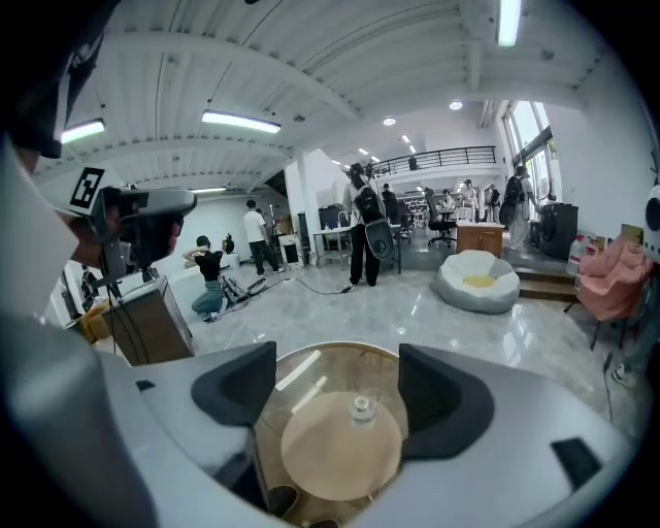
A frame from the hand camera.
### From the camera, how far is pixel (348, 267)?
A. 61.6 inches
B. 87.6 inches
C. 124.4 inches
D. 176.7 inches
C. 124.4 inches

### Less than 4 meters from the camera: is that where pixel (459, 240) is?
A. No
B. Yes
B. Yes

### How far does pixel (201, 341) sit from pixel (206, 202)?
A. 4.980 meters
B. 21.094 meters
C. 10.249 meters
A. 4.980 meters

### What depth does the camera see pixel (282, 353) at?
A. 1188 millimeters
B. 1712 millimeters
A. 1188 millimeters

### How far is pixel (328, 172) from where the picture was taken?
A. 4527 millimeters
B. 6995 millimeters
A. 4527 millimeters

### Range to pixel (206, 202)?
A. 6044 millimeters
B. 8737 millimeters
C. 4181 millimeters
C. 4181 millimeters

